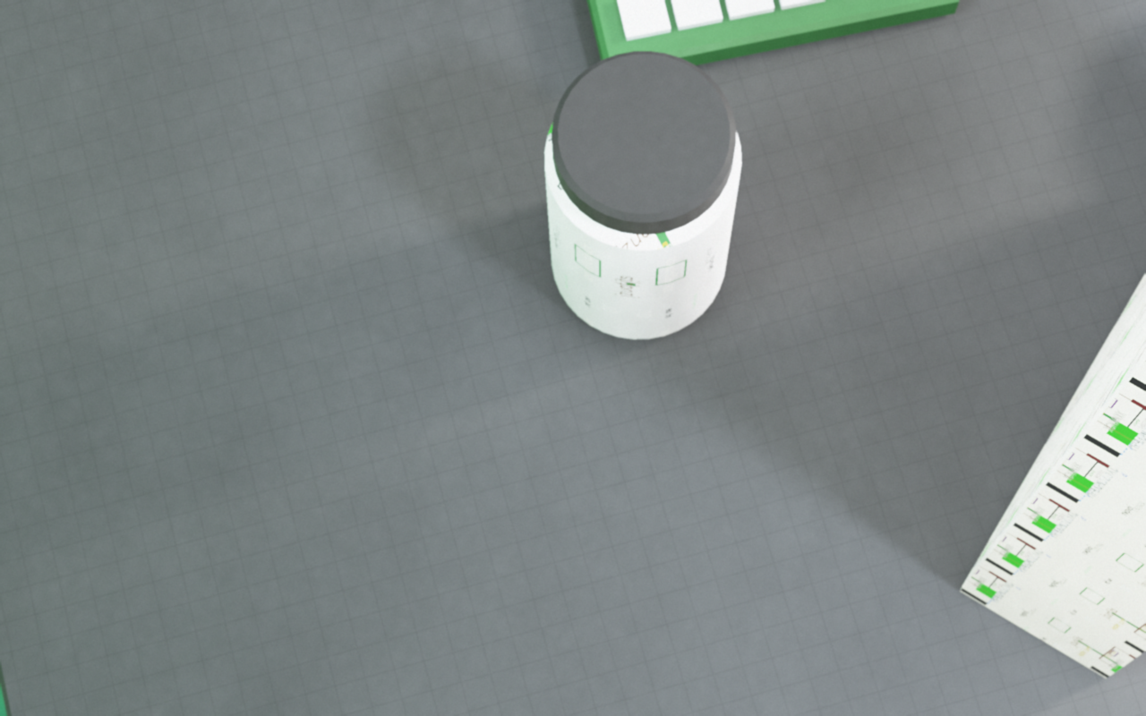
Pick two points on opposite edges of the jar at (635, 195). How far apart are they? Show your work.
Actual size ≈ 5.8 cm
Edge pixels: (547, 195), (735, 195)
Size in the image = 735 - 547 = 188 px
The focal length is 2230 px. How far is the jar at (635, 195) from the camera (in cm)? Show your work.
Depth = focal length · actual size / size in the image = 2230 · 5.8 / 188 = 68.8 cm
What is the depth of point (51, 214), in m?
0.80
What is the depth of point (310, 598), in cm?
75.5
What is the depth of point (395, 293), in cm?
78.6
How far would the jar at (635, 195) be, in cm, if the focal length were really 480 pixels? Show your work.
Depth = focal length · actual size / size in the image = 480 · 5.8 / 188 = 14.8 cm
